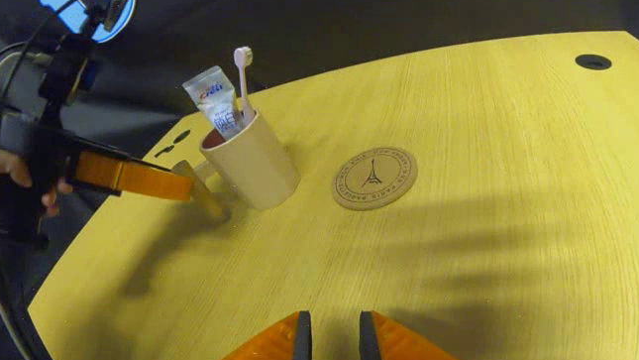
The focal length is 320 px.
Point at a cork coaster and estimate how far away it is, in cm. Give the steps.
Pixel: (376, 177)
Edge pixels: (333, 192), (416, 164)
Apparent size = sqrt((416 - 333)**2 + (192 - 164)**2) = 88 px
Real size ~ 9.1 cm
Depth = focal length * real size / apparent size = 320 * 9.1 / 88 = 33.1 cm
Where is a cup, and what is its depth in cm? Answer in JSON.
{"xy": [249, 160], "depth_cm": 32.3}
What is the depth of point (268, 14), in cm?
50.9
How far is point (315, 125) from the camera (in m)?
0.469
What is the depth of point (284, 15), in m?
0.507
